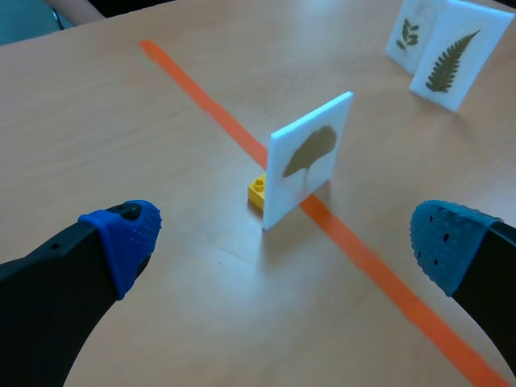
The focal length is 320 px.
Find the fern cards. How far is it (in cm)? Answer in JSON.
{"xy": [450, 60], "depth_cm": 35.5}
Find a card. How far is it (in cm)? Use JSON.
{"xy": [310, 160], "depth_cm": 25.4}
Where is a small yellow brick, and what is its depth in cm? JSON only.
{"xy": [258, 193], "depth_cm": 27.4}
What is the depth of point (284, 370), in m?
0.214
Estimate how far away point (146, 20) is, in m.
0.479
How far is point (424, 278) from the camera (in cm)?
25.5
